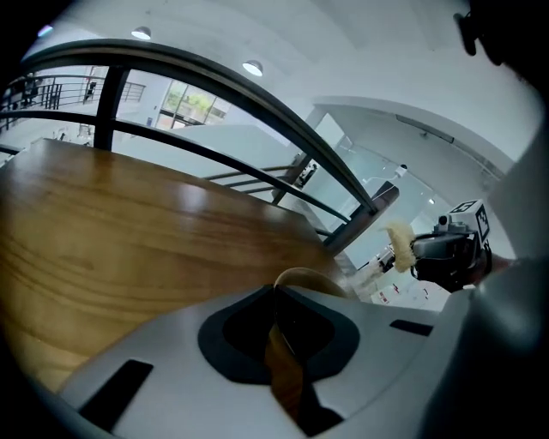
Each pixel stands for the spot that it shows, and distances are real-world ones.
How far is it from pixel (328, 181) over to pixel (332, 273)? -> About 3.88 meters.
Tell me how far into the scene pixel (328, 198) sits, measured from the camera. -> About 3.57 meters.
If I drew a straight line from pixel (292, 201) to pixel (328, 198), how long would it be? -> About 1.12 meters.
How far away from the viewer does pixel (274, 277) sit? -> About 0.22 meters.
Tell me the distance between the camera and pixel (341, 225). -> About 0.99 meters.
Estimate the real-world distance between pixel (274, 277) and pixel (340, 139). -> About 4.27 meters.
